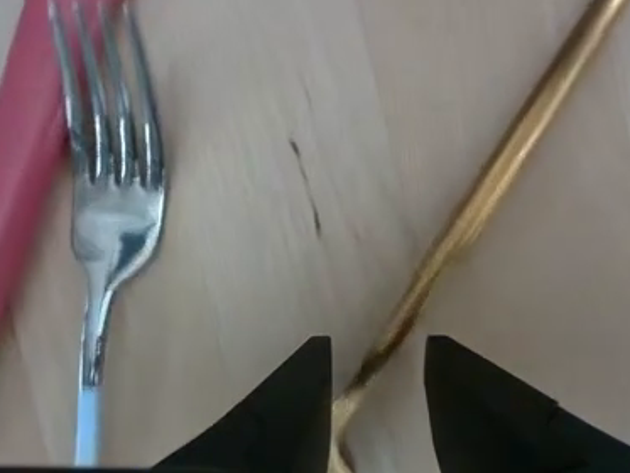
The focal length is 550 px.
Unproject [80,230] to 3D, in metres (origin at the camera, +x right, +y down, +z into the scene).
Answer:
(-0.053, -0.001, 0.123)

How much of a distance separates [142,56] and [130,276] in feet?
0.160

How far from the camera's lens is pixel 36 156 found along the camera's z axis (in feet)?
0.393

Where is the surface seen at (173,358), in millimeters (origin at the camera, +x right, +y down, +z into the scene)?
(-32, 27, 121)

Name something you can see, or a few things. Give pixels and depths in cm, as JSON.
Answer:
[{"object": "red handle", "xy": [9, 206], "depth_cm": 12.0}, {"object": "blue-handled fork", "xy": [110, 206], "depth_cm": 12.2}, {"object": "thin gold utensil", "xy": [490, 190], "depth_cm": 11.1}]

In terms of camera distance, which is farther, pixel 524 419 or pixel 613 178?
pixel 613 178

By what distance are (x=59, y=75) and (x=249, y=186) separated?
4.8cm

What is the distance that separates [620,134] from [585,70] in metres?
0.015

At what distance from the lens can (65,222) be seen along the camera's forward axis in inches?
4.93

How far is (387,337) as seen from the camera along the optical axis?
11.5 cm

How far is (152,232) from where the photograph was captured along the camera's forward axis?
0.121 metres

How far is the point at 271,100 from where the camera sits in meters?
0.119

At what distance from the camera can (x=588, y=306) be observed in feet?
0.361

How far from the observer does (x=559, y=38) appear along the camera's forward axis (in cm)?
11.1

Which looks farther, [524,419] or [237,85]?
[237,85]

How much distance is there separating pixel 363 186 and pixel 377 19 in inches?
1.38

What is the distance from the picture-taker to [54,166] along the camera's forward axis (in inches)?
4.81
